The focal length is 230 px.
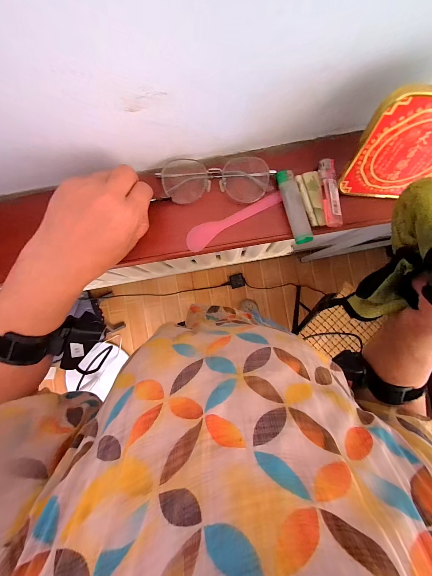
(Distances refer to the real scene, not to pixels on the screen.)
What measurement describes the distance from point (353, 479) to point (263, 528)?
0.073 meters

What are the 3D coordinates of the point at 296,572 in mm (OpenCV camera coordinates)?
(42, 147, 118)

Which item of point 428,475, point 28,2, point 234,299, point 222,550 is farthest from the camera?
point 234,299

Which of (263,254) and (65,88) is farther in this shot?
(263,254)

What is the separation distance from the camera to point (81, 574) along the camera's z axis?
0.429ft

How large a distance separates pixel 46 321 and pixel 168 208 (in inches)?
6.98

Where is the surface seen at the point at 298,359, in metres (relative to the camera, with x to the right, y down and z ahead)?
(0.089, 0.077, 0.247)

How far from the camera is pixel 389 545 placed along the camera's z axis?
130mm

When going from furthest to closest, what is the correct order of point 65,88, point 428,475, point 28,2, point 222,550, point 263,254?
point 263,254
point 65,88
point 28,2
point 428,475
point 222,550

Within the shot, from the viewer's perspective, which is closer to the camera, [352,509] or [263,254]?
[352,509]

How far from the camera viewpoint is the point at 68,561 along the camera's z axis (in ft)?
0.446

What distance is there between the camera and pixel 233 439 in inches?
7.03

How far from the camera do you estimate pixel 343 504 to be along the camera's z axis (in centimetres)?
14.7

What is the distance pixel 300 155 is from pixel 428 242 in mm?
174

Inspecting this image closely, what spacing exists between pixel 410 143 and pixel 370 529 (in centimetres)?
29.9

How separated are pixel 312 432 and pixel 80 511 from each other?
0.581ft

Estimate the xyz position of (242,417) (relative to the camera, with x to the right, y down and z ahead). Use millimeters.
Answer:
(23, 110, 194)

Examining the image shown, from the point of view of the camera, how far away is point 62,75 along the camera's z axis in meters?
0.556

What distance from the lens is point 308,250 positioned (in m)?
1.261

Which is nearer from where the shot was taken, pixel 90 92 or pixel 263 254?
pixel 90 92

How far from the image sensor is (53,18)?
49.1 cm

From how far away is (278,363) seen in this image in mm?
240

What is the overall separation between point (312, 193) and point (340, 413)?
229mm
